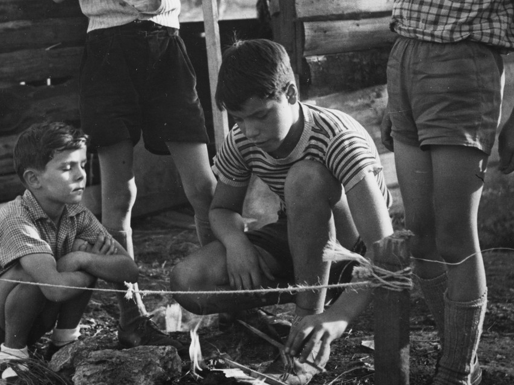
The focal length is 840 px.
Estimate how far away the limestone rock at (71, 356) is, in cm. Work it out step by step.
Opposite edges: (54, 372), (93, 338)
True span ≈ 19.7 cm
Apparent span = √((93 − 54)² + (372 − 338)²) = 52 px
Depth = focal length × true span / apparent span = 840 × 19.7 / 52 = 318.2 cm
